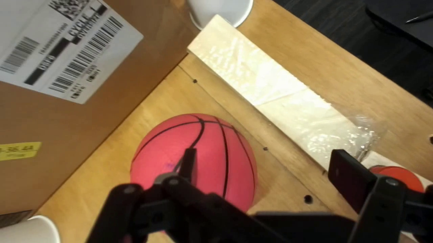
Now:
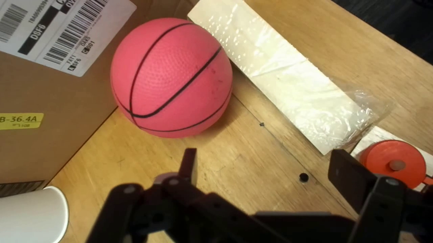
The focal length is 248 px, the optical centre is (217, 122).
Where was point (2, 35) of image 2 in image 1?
[10, 67]
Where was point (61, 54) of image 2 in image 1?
[66, 83]
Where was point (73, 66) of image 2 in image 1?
[77, 94]
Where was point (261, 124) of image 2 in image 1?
[265, 148]
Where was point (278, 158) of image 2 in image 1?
[282, 181]
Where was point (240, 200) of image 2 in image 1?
hidden
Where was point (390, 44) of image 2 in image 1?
[379, 76]
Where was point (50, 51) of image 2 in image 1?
[56, 80]
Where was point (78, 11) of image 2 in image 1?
[88, 42]
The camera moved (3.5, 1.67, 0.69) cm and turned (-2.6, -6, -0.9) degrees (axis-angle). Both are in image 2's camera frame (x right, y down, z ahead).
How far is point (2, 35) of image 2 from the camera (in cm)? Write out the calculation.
In image 1: (10, 67)
Lens distortion: small
Without the rotation = (10, 67) rotated by (2.6, 6, 0.9) degrees = (50, 57)
Shift in x = 50 − 2 = 48 px
Pixels from centre = 50 − 217 = -167 px
Depth = (focal length × move right − pixels from centre × move ahead) ÷ shift = (248 × 3.5 − (-167) × 0.69) ÷ 48 = (868 − (-115.23)) ÷ 48 = 983.23 ÷ 48 = 20.5 cm
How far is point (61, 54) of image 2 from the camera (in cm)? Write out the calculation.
In image 1: (66, 83)
Lens distortion: small
Without the rotation = (66, 83) rotated by (2.6, 6, 0.9) degrees = (99, 72)
Shift in x = 99 − 61 = 38 px
Pixels from centre = 99 − 217 = -118 px
Depth = (focal length × move right − pixels from centre × move ahead) ÷ shift = (248 × 3.5 − (-118) × 0.69) ÷ 38 = (868 − (-81.42)) ÷ 38 = 949.42 ÷ 38 = 25.0 cm
